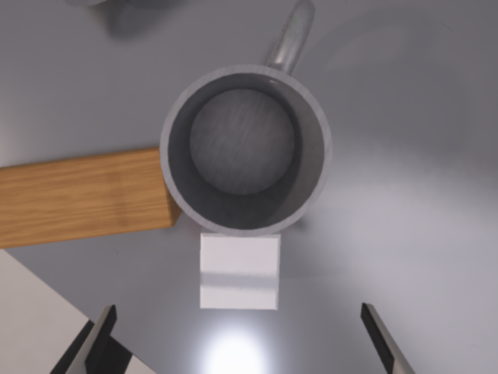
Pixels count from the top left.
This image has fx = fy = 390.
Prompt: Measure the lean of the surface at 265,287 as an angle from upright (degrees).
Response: 90

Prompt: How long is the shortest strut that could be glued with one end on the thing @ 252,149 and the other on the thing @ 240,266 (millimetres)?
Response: 10

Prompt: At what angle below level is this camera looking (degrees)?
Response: 80

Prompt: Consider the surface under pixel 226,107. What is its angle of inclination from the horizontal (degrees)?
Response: 0

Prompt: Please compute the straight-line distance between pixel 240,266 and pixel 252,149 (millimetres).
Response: 67

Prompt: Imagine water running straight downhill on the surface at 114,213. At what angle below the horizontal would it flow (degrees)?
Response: 0

